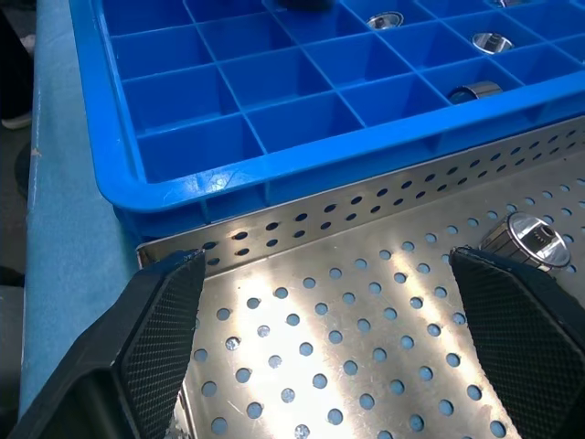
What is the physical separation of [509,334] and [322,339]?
0.349ft

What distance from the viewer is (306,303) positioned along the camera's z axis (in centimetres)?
18.1

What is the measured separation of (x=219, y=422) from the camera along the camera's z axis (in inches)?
5.86

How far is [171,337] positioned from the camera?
7.5cm

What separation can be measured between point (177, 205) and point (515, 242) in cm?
15.9

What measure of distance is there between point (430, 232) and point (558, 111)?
0.103 meters

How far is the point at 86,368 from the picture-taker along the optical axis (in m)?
0.056

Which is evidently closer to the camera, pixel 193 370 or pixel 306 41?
pixel 193 370

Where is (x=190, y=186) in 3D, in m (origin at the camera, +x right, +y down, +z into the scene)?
(-0.038, -0.013, 0.142)

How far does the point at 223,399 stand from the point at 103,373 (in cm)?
11.2

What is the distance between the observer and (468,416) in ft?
0.511

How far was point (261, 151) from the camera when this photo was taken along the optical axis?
0.180 metres

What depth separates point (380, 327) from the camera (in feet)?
0.580

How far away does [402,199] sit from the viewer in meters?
0.205

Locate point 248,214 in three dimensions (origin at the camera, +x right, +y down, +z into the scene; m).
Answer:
(-0.017, -0.002, 0.160)

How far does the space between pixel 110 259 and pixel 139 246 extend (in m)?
0.053

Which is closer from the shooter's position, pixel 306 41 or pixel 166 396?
pixel 166 396

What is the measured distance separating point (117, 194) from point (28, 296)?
8.7 cm

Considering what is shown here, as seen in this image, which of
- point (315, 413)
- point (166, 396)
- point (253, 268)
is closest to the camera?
point (166, 396)

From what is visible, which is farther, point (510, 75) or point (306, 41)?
point (306, 41)

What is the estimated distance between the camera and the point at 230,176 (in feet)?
0.480

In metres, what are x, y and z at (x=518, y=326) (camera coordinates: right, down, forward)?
(0.048, 0.022, 0.073)

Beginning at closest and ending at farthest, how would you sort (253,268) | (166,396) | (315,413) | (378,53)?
(166,396), (315,413), (253,268), (378,53)
